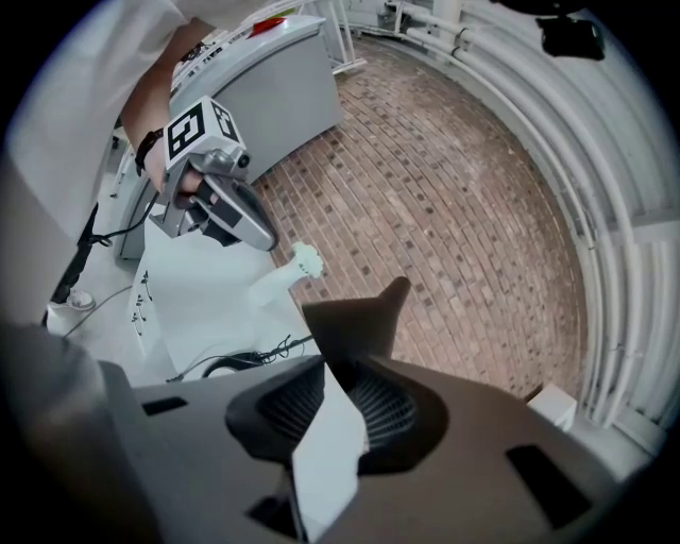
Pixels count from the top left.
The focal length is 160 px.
Prompt: If I'm looking through this camera, how far away is pixel (259, 172)? Answer in a sentence.
Response: I'd estimate 75.0 cm.

Prompt: Now determine: pixel (477, 310) or pixel (340, 158), which is farther from the camera? Answer in a sentence.
Response: Pixel (340, 158) is the more distant one.

Prompt: how far pixel (407, 343) from pixel (477, 310)
Tell me briefly.
Response: Around 38.9 cm, point to point.

Prompt: What distance is pixel (351, 412) from the camera at? Answer in a sentence.
Response: The camera is 69.6 cm from pixel (351, 412).

Prompt: Estimate the distance between the camera and pixel (284, 322). Tell me briefly.
Response: 65.2 cm, roughly.

Prompt: Need depth of pixel (367, 154) from the camera. Answer in a sentence.
Response: Pixel (367, 154) sits about 73.3 cm away.

Prompt: What's the range from the camera to pixel (407, 343)? Tell me briefly.
Response: Roughly 71.6 cm.

Prompt: how far pixel (367, 154) from pixel (259, 172)
Answer in a sentence.
Response: The distance is about 59.3 cm.

